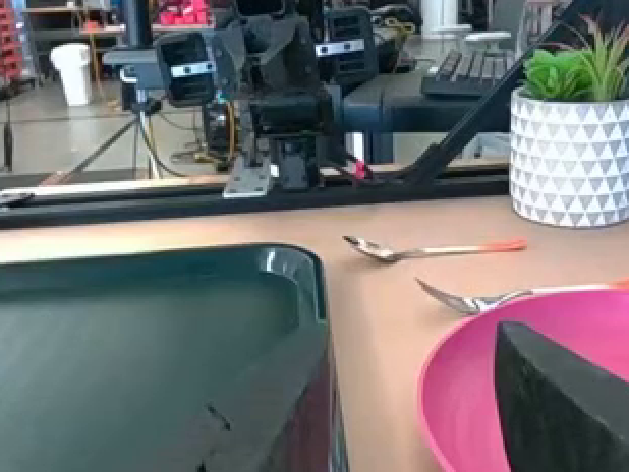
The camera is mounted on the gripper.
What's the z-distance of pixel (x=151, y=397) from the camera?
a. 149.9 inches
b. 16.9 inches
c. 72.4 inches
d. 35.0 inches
b.
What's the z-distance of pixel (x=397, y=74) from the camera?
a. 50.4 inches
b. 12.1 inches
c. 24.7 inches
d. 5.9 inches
a.
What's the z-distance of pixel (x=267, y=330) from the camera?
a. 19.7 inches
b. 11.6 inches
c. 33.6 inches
a.
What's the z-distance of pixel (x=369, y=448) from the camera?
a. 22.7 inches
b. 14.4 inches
b.
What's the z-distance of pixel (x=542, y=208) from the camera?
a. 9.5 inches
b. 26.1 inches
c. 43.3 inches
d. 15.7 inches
b.
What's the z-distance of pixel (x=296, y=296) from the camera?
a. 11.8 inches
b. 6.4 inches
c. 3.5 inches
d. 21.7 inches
d.
